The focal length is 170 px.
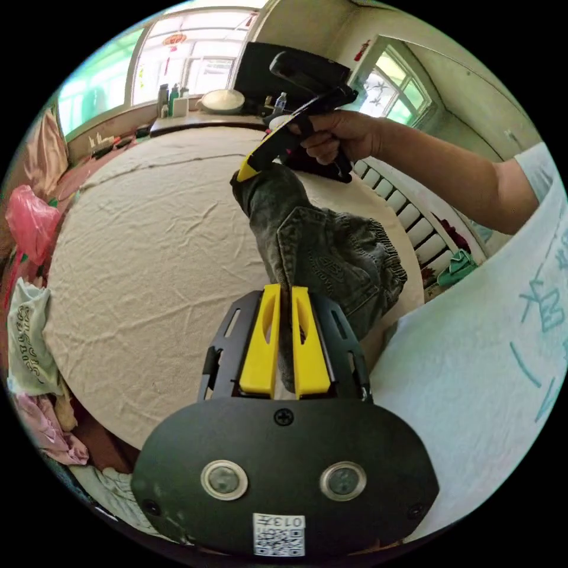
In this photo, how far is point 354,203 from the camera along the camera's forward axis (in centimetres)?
73.2

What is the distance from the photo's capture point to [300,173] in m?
0.710

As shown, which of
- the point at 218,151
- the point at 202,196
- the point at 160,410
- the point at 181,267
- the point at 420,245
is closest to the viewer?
the point at 160,410

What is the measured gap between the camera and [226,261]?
0.376m

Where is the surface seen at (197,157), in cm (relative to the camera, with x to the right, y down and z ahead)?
(-41.3, -59.7, 55.7)

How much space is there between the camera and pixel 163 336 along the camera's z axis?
26.1 centimetres

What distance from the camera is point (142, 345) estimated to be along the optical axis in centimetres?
23.7

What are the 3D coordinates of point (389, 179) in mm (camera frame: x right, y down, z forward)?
(944, -1012, 1189)

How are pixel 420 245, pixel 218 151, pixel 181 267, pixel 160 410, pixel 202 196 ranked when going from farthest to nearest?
1. pixel 420 245
2. pixel 218 151
3. pixel 202 196
4. pixel 181 267
5. pixel 160 410

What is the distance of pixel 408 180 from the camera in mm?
1049

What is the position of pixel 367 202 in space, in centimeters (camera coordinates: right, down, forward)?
(44.6, -48.4, 80.3)

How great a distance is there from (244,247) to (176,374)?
32.3 cm

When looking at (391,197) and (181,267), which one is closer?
(181,267)

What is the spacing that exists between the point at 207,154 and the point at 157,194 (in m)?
0.384

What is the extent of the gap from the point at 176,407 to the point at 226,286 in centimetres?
26.4

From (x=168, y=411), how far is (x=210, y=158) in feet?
2.974

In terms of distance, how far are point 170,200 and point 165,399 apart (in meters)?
0.537

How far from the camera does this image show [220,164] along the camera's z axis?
56.9 cm

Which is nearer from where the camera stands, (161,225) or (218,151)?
(161,225)

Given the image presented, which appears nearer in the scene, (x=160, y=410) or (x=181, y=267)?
(x=160, y=410)

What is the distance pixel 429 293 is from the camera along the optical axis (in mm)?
1277

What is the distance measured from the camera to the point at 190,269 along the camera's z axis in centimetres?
33.8

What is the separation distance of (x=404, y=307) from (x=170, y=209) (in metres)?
0.819
